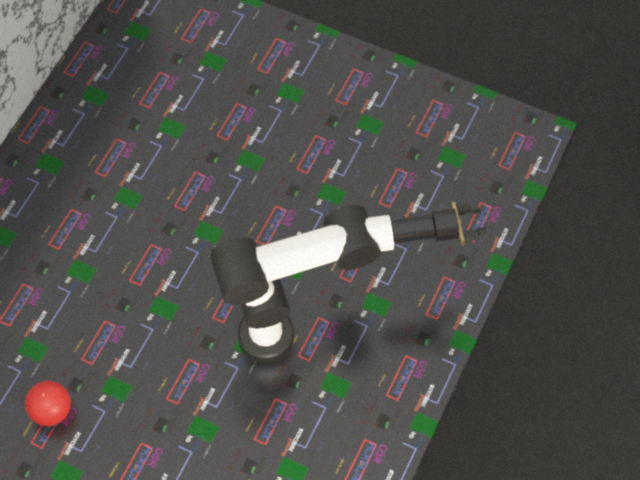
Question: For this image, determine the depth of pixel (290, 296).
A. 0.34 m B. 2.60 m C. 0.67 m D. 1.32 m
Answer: B

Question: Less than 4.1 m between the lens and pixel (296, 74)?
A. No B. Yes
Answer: B

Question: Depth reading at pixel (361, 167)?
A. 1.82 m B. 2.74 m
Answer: B

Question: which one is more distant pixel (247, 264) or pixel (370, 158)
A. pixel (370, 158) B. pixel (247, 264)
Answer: A

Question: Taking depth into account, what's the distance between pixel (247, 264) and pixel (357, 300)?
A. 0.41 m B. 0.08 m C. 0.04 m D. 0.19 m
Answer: A

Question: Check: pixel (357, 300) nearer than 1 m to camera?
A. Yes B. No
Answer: B

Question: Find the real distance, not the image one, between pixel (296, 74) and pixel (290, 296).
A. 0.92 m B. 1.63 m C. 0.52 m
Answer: C

